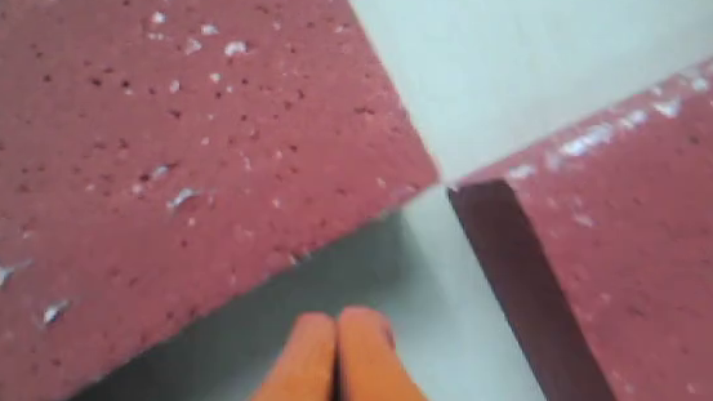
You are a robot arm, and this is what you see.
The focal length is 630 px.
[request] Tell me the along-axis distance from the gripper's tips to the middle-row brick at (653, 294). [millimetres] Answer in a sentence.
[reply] The axial distance from the jaws to the middle-row brick at (653, 294) is 35 mm.
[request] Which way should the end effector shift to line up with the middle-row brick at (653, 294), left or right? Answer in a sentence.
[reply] In the photo, the middle-row brick at (653, 294) is found to the right of the gripper.
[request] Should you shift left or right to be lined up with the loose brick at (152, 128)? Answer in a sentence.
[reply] The side of the gripper that the loose brick at (152, 128) is on is the left.
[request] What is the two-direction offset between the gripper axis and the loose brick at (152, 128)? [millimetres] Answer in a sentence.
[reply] To center the loose brick at (152, 128) on the tool axis, the gripper moves 40 mm to the left and 36 mm up.
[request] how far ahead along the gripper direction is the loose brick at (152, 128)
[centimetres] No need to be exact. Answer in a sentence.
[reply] The loose brick at (152, 128) lies ahead of the gripper tips, along the gripper axis, by 3 cm.
